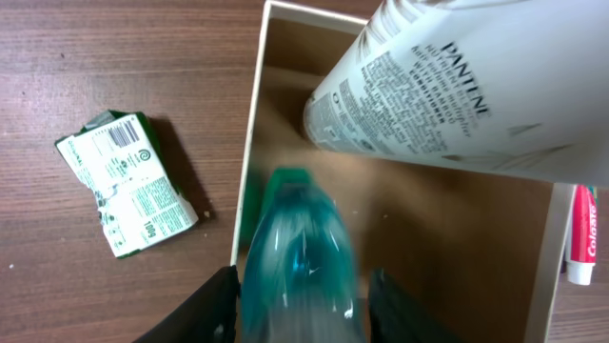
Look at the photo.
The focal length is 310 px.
Question: What are the components, in centimeters, of the vector that starts at the fingertips and ends at the green soap packet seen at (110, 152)? Use camera axes x forward, y right, z up.
Answer: (10.1, -12.3, 4.6)

Question: The toothpaste tube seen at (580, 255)'s position minus the fingertip position, in camera axes x forward, y right, z up, units of centimeters: what is it?
Answer: (18.8, 25.7, -4.4)

